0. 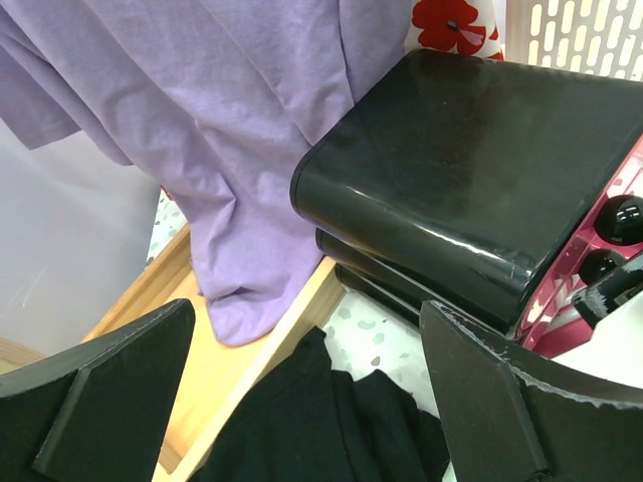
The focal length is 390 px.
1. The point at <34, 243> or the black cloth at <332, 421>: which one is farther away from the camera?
The point at <34, 243>
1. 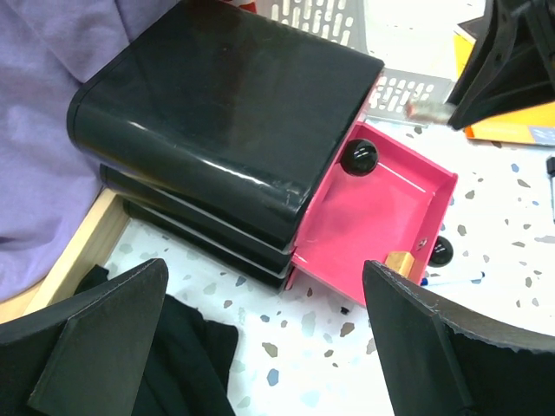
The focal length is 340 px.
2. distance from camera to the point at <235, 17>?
11.7in
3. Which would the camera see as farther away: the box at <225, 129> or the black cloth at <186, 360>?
The black cloth
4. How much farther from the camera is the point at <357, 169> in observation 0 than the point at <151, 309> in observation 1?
6.0in
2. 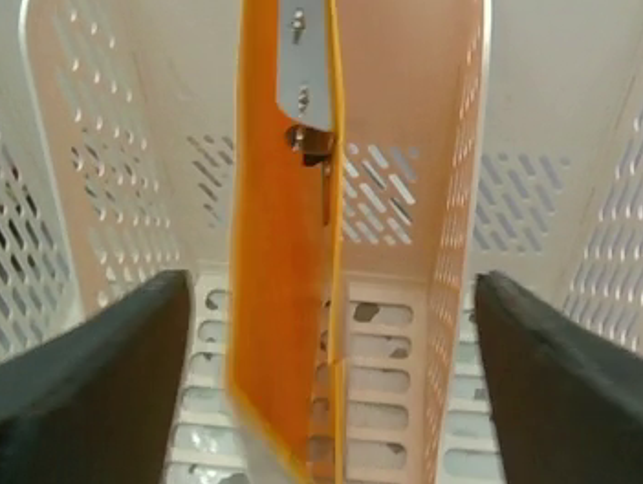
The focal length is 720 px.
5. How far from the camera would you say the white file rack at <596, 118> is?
13.5in
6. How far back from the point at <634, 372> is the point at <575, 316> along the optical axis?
12.1in
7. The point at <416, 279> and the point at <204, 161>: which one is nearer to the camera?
The point at <204, 161>
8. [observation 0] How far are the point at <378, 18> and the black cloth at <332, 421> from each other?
11.6in
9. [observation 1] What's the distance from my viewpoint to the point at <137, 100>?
9.6in
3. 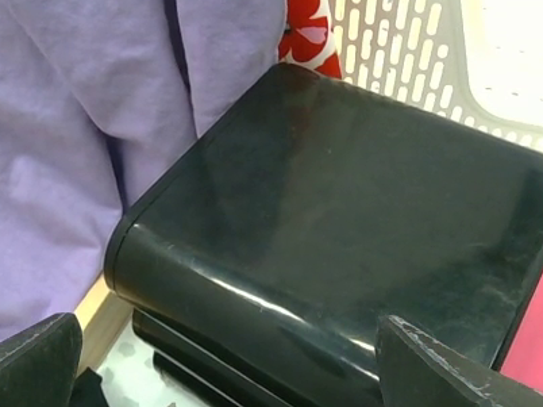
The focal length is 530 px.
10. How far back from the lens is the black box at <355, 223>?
10.3in
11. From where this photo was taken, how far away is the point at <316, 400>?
9.0in
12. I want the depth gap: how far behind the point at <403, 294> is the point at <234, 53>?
2.6in
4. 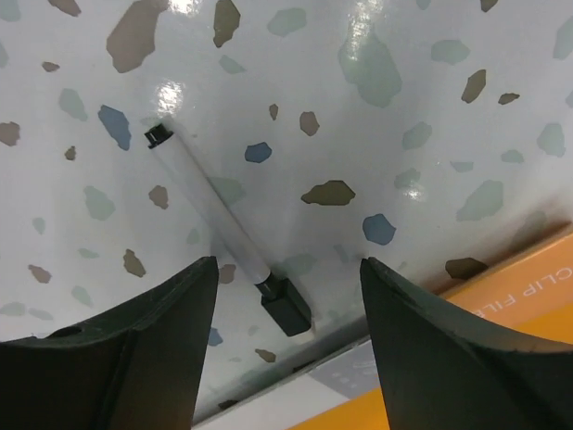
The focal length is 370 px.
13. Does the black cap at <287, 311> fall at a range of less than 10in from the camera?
Yes
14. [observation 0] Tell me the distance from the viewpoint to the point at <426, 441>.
11.8in
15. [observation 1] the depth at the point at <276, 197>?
8.6in
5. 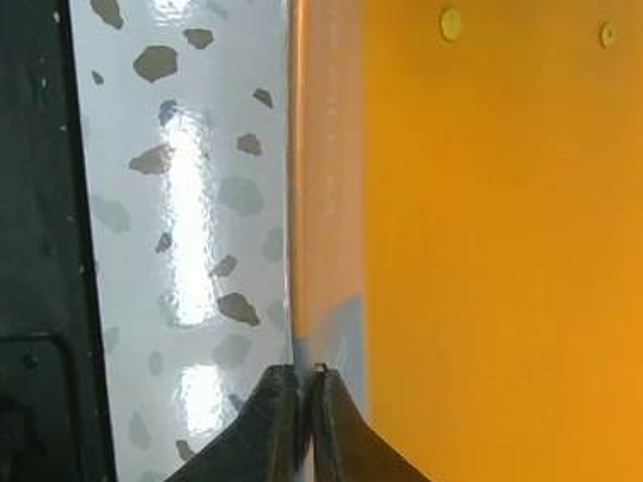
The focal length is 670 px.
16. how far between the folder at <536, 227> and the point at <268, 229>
4.6in
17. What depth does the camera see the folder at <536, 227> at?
8.8in
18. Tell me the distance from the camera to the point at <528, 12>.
8.9in
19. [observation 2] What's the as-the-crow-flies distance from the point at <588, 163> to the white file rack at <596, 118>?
1.2in
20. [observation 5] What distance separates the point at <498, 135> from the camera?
8.5in
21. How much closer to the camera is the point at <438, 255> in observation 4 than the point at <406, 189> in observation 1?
8.0in
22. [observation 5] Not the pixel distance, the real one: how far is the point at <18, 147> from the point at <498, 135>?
7.9in
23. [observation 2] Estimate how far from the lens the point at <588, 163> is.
14.4in
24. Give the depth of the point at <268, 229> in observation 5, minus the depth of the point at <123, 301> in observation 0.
-7.1in
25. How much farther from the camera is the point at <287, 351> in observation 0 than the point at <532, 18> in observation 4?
11.1in
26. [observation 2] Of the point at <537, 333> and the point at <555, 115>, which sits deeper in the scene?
The point at <555, 115>
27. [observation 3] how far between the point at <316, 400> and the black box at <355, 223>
3.4in
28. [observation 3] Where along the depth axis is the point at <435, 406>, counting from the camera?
3.9in
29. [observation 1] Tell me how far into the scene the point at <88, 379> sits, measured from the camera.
3.4in
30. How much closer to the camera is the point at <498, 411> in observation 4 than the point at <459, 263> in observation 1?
13.3in
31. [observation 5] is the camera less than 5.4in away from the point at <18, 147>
No
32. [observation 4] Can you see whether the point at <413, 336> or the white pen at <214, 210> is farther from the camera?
The white pen at <214, 210>
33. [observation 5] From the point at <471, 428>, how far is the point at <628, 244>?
3.9in
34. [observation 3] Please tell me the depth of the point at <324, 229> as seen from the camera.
10.2in
